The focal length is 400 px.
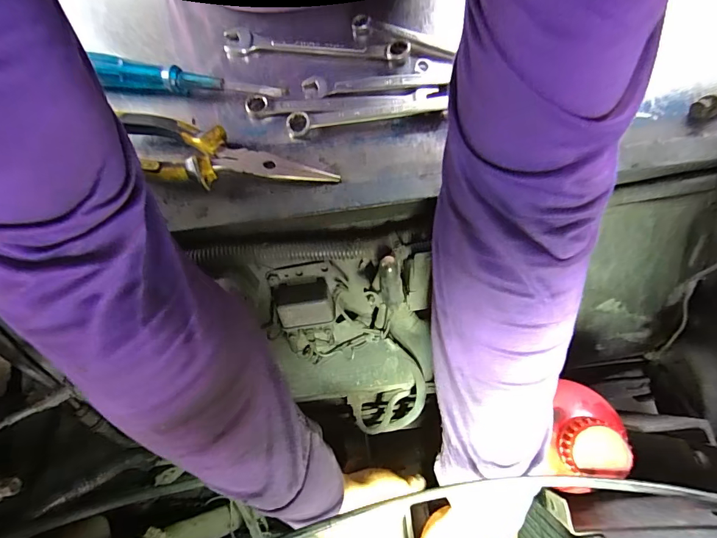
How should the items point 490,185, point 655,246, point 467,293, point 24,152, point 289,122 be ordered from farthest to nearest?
point 655,246 > point 289,122 > point 467,293 > point 490,185 > point 24,152

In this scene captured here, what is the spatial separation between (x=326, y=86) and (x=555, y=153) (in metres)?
0.22

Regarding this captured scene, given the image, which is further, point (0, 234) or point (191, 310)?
point (191, 310)

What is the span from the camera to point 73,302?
8.11 inches

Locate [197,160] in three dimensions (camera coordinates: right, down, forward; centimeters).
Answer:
(-12.8, -8.7, 32.0)

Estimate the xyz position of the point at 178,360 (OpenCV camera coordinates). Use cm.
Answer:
(-10.5, 5.3, 23.4)

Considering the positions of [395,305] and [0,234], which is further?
[395,305]

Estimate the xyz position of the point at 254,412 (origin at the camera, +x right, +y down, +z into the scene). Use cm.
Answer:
(-7.0, 9.7, 27.2)

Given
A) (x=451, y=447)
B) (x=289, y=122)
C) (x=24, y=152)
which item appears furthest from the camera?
(x=289, y=122)

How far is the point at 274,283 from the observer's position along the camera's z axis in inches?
14.66

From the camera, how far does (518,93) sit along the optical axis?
202 millimetres

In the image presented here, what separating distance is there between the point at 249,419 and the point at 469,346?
160mm

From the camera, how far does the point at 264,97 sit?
35.3cm

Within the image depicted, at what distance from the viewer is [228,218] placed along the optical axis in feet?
1.08

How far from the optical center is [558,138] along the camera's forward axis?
20.7cm

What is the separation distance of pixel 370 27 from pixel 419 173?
6.37 inches

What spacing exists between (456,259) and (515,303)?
4.8 cm

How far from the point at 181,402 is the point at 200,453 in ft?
0.15

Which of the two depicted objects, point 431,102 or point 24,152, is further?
point 431,102

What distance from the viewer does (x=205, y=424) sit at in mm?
243

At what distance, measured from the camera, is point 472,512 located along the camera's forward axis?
13.18 inches

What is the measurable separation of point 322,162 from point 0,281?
0.23 m

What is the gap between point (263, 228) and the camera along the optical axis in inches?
13.10
